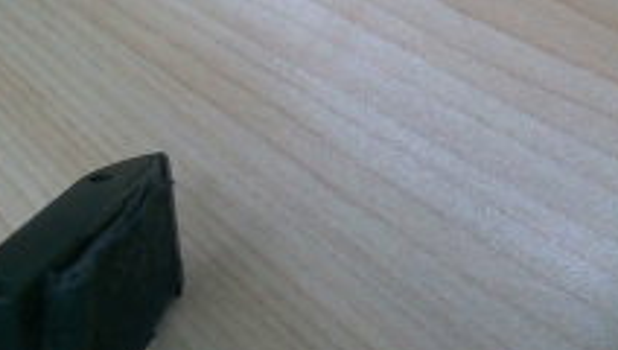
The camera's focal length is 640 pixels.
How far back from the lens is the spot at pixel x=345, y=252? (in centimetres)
10.4 cm
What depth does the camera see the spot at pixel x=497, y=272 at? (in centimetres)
10.0 cm
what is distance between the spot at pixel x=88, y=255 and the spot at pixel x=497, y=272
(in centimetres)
6.2 cm
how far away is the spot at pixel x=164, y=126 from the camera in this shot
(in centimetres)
11.8 cm
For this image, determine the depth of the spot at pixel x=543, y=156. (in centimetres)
10.7 cm
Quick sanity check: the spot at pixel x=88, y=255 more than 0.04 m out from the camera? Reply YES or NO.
YES
